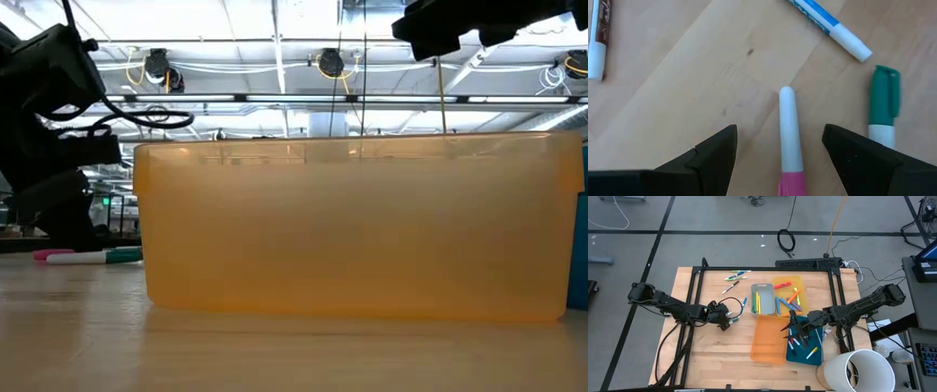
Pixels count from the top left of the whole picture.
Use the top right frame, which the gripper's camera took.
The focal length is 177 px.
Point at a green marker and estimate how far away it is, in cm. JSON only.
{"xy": [883, 106], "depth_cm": 8.3}
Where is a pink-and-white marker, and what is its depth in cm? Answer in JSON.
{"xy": [789, 136], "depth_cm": 8.7}
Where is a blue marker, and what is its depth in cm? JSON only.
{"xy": [827, 24], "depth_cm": 9.3}
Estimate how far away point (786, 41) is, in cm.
9.9
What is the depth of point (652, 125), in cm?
10.1
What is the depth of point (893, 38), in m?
0.09
